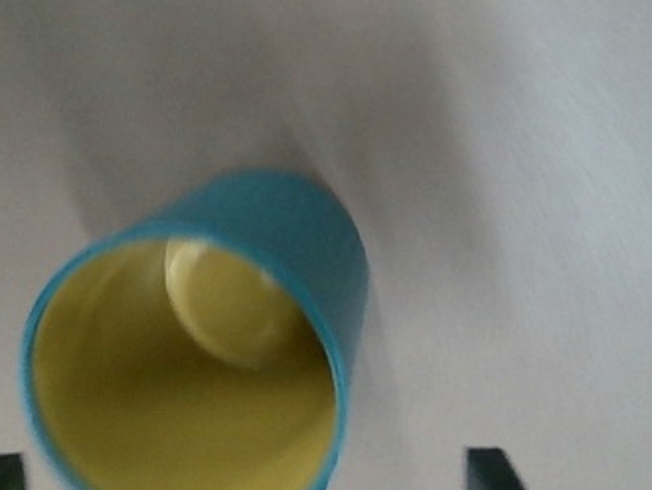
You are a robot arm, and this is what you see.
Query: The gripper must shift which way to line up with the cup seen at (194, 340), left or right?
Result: left
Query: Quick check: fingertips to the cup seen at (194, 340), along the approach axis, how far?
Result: approximately 0.10 m
